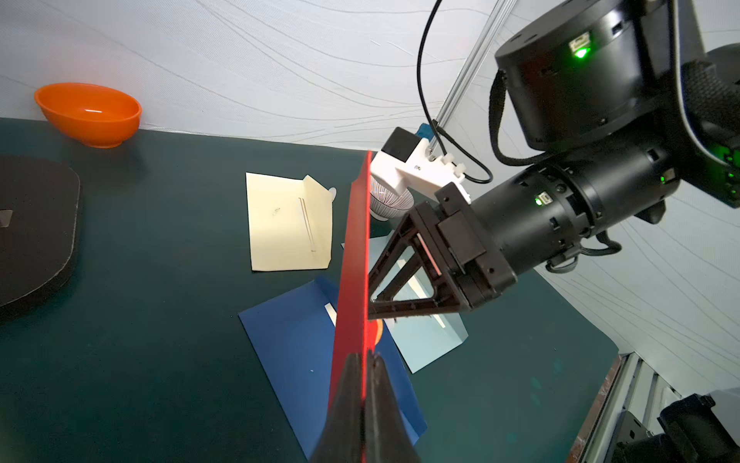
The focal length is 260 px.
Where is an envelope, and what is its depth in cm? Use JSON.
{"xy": [289, 205], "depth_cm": 47.6}
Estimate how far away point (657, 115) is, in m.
0.114
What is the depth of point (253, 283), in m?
0.339
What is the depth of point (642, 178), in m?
0.125
